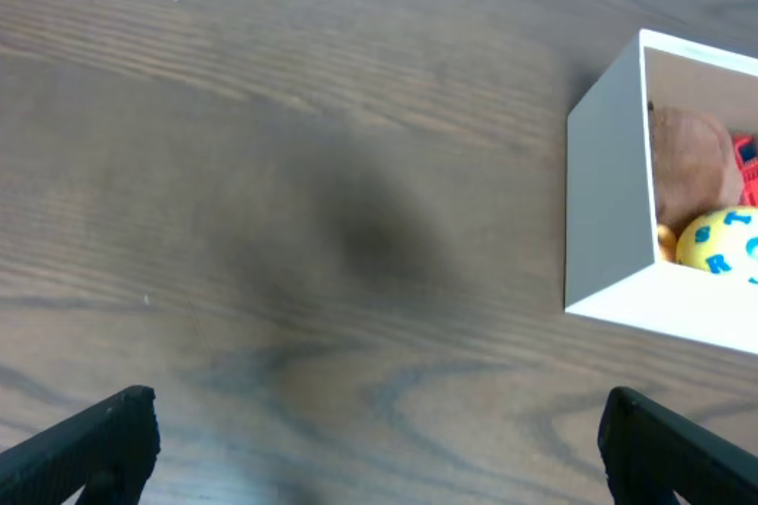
the yellow ball separation from fingertips	0.29 meters
gripper approach offset of the brown plush toy	0.23 meters
the brown plush toy offset left or right of the fingertips	0.22 meters to the right
